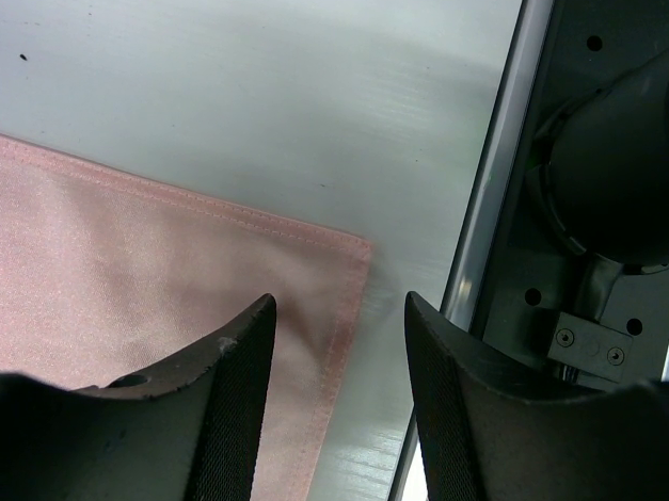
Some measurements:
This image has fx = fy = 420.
So how far away from us is the spot at pixel (51, 209) in this picture? Use inches.

6.0

Please compute the straight-line distance between the spot at pixel (279, 149) and the spot at pixel (399, 300). Use inches.

2.9

Which is closer: the spot at pixel (656, 201), the spot at pixel (92, 38)?

spot at pixel (656, 201)

What depth would a depth sensor at the camera report for the spot at pixel (306, 67)? Use inches.

6.4

What depth does the camera see the spot at pixel (399, 300) at? Use inches.

6.3

Estimate how far from the lens the spot at pixel (5, 140) is. Use inches.

6.1

Depth reading at the spot at pixel (279, 149)? Use inches.

6.3

need distance the spot at pixel (656, 201) to the spot at pixel (92, 38)
Use inches.

7.8

